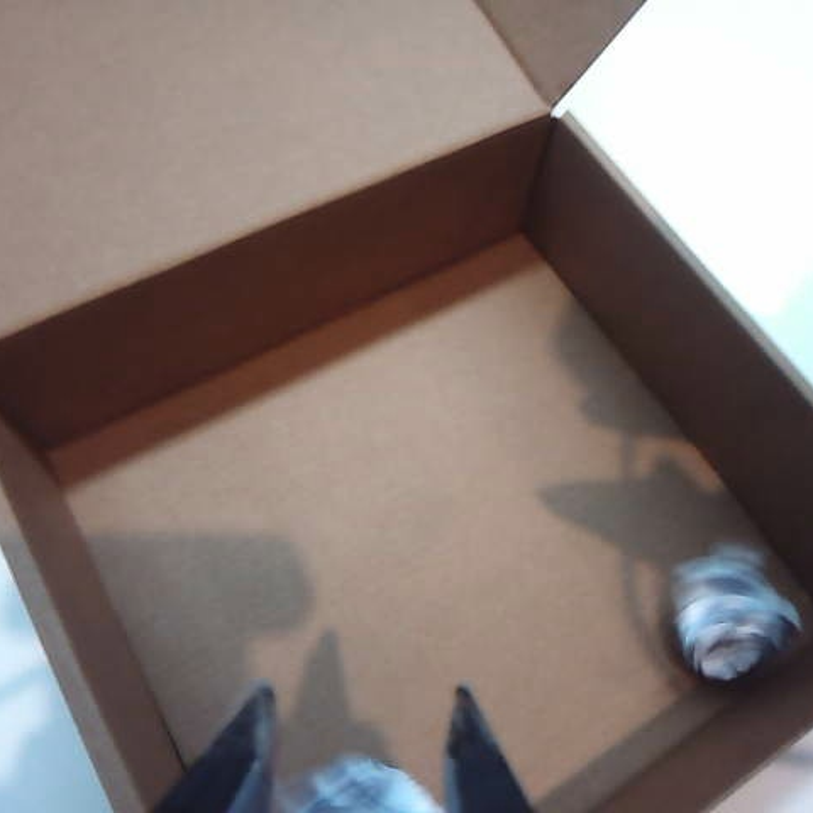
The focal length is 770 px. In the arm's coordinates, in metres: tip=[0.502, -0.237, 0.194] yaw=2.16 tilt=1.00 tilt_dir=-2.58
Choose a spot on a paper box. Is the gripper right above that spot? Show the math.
Paper box: at (351, 402)
Going straight down, the gripper lands at: (376, 776)
Offset right in the image ~ -0.016 m
Offset up in the image ~ 0.119 m
Image right, in the arm's axes = (cos(yaw), sin(yaw)) = (cos(2.16), sin(2.16)) = (-0.556, 0.831)
Image up, in the arm's axes = (-sin(yaw), cos(yaw)) = (-0.831, -0.556)
Move = offset right * image right + offset up * image up = -0.016 * (-0.556, 0.831) + 0.119 * (-0.831, -0.556) = (-0.090, -0.079) m
Target = tip + move = (0.502, -0.237) + (-0.090, -0.079) = (0.412, -0.316) m
Length of the move = sqrt((-0.090)**2 + (-0.079)**2) = 0.120 m
Lined up (within 0.02 m)? 0.120 >= 0.02, so no
